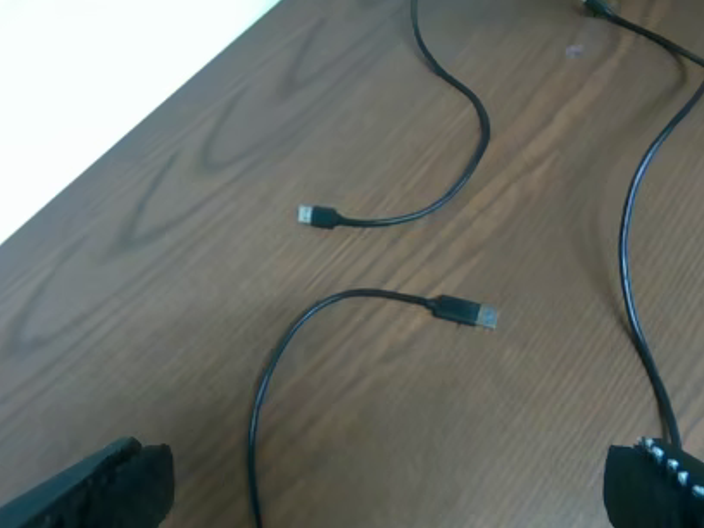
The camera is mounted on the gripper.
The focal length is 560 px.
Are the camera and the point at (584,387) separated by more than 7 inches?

yes

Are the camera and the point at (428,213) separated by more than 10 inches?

yes

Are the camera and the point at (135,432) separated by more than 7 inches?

yes

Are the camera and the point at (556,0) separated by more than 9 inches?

yes

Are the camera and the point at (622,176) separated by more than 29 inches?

no

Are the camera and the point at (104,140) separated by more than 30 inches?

no

